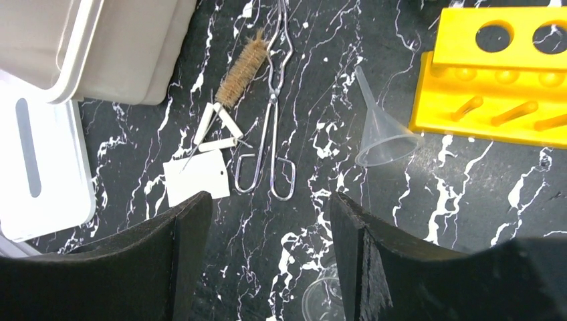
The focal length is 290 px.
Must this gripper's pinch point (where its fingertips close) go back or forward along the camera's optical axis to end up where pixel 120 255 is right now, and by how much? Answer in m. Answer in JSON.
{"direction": "back", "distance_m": 0.082}

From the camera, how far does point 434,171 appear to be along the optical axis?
284 millimetres

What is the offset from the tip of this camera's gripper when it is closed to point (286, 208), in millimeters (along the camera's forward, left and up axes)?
(187, -11, -35)

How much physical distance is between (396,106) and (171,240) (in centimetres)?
26.7

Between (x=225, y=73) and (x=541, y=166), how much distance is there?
34.4cm

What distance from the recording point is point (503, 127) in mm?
253

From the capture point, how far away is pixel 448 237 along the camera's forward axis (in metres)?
0.280

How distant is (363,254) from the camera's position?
0.286ft

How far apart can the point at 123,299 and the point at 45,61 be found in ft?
1.457

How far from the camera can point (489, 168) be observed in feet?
0.881

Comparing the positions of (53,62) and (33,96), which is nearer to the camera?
(33,96)

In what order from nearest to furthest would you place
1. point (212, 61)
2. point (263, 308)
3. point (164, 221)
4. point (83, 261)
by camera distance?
point (83, 261), point (164, 221), point (263, 308), point (212, 61)

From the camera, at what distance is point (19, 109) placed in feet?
1.577

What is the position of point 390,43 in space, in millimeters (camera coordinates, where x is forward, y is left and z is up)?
(299, -110, 124)

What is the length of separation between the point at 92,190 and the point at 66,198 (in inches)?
1.86

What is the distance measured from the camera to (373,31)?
1.002ft

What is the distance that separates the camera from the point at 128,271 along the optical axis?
0.225ft

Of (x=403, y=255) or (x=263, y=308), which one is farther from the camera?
(x=263, y=308)

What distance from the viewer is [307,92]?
32.9cm

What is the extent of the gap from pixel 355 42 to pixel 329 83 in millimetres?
51

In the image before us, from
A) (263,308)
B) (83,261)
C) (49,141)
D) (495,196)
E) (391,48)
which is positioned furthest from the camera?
(49,141)

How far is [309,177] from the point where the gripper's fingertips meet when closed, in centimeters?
18.2

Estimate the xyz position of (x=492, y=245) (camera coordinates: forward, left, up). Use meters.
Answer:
(0.267, -0.194, -0.076)

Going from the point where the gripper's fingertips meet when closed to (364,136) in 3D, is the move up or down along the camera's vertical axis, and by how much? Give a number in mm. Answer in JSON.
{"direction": "up", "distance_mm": 44}

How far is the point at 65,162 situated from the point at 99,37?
27.4 centimetres

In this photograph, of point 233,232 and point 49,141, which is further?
point 49,141

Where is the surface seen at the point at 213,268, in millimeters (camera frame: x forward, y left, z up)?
(370, 90, -134)
